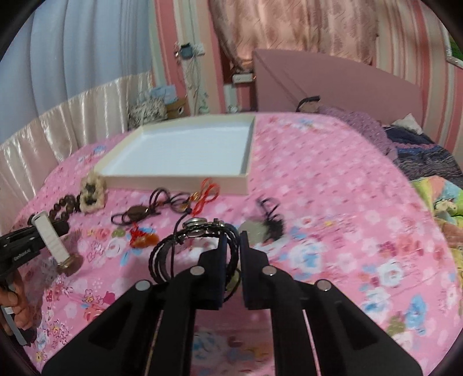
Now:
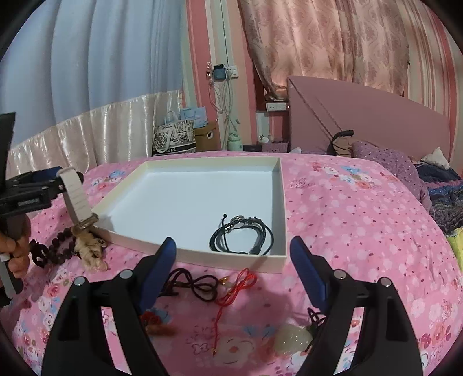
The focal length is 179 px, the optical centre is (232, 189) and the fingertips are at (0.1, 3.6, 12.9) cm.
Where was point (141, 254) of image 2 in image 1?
[131, 193]
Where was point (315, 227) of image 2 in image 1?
[267, 157]
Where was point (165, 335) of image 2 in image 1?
[150, 244]
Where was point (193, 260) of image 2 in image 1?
[171, 186]
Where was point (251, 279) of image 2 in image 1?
[214, 188]
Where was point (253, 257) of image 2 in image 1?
[219, 177]
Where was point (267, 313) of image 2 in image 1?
[230, 215]
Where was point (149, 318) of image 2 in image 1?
[138, 234]
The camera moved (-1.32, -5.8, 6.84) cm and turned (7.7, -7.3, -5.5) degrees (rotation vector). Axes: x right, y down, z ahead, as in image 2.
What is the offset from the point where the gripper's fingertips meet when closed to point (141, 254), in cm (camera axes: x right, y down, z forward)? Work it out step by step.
In image 1: (131, 193)
Lens distortion: too large to triangulate
Depth by eye ≈ 21.1 cm
Right of the camera ≈ -12.4 cm
Down from the camera ≈ 8.9 cm
From the fingertips = (right, down, depth) − fingertips = (-12.4, 8.9, 21.1) − (0.1, 3.6, 12.9) = (-12.5, 5.3, 8.2) cm
Between the fingers? no
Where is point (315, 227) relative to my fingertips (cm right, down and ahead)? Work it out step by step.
In image 1: (267, 157)
Lens distortion: too large to triangulate
Depth by eye ≈ 22.2 cm
Right of the camera ≈ 11.4 cm
Down from the camera ≈ 5.2 cm
From the fingertips = (right, down, depth) − fingertips = (11.4, 5.2, 22.2) − (0.1, 3.6, 12.9) = (11.3, 1.6, 9.3) cm
Between the fingers? no
